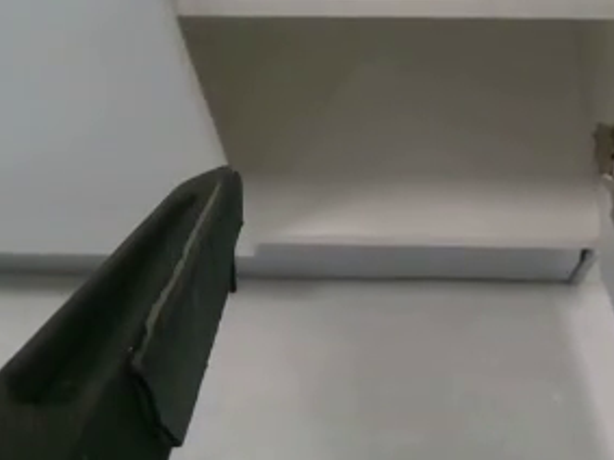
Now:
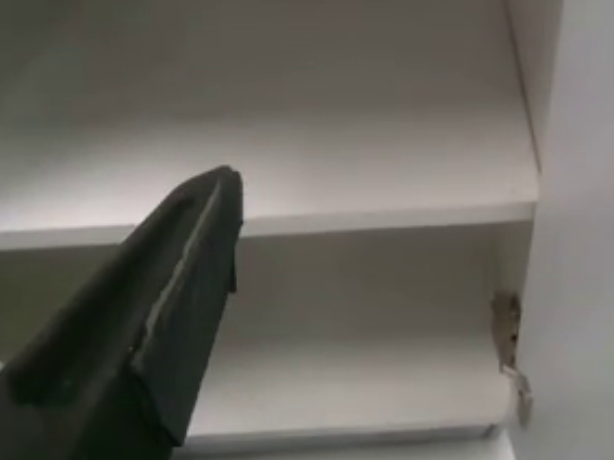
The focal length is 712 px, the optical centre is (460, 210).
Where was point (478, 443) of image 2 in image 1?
[565, 287]
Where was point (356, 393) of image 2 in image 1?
[470, 214]
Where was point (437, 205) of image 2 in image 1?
[576, 4]
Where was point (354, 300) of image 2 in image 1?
[469, 148]
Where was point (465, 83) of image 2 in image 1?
out of view
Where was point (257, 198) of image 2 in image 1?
out of view
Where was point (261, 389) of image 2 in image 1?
[393, 204]
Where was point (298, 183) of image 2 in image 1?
out of view
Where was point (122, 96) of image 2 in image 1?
out of view
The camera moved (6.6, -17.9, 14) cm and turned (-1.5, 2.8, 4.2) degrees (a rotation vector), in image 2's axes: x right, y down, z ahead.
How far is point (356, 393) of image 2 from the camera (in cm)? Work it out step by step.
Match in image 1: (470, 214)
Lens distortion: small
Corrected for the turn = (470, 214) rotated by (1.5, -2.8, -4.2) degrees = (435, 196)
Parallax in y = 196 - 393 = -197 px
Pixels from centre = 196 - 210 = -14 px
Depth = (focal length * move down - pixels from centre * move ahead) / parallax = (712 * (-17.9) - (-14) * 14) / (-197) = (-12744.8 - (-196)) / (-197) = -12548.8 / (-197) = 63.7 cm
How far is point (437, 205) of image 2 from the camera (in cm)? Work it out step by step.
Match in image 1: (576, 4)
Lens distortion: small
Corrected for the turn = (576, 4) rotated by (1.5, -2.8, -4.2) degrees = (525, -22)
Parallax in y = -22 - 205 = -227 px
Pixels from centre = -22 - 210 = -232 px
Depth = (focal length * move down - pixels from centre * move ahead) / parallax = (712 * (-17.9) - (-232) * 14) / (-227) = (-12744.8 - (-3248)) / (-227) = -9496.8 / (-227) = 41.8 cm
